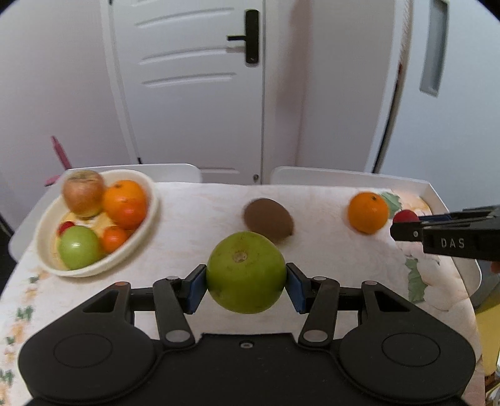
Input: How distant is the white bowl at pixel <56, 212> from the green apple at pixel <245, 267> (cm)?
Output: 34.1
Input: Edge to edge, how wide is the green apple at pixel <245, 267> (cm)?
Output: 4.7
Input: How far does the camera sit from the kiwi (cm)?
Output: 26.0
